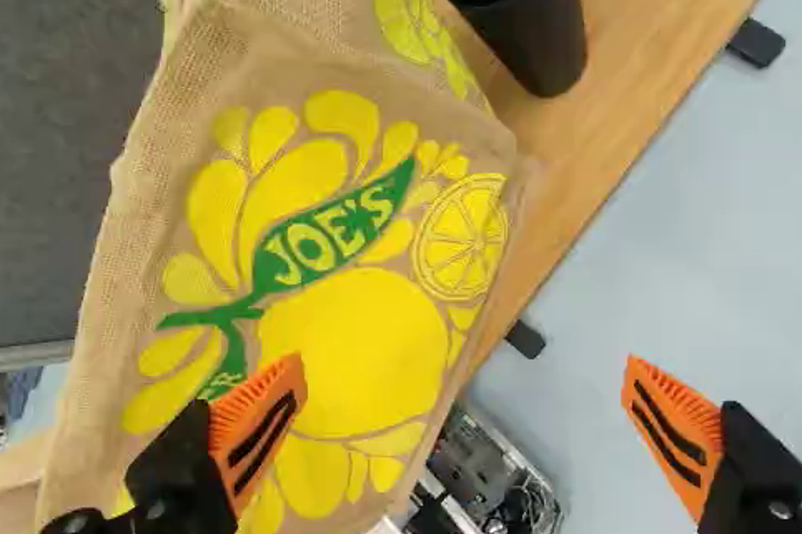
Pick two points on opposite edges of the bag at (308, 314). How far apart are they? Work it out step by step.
Real size ≈ 31.4 cm
Endpoints: (100, 231), (463, 376)
Apparent size = sqrt((463 - 100)^2 + (376 - 231)^2) = 391 px
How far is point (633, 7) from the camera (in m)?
0.361
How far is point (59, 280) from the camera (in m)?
0.661
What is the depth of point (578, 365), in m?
1.070
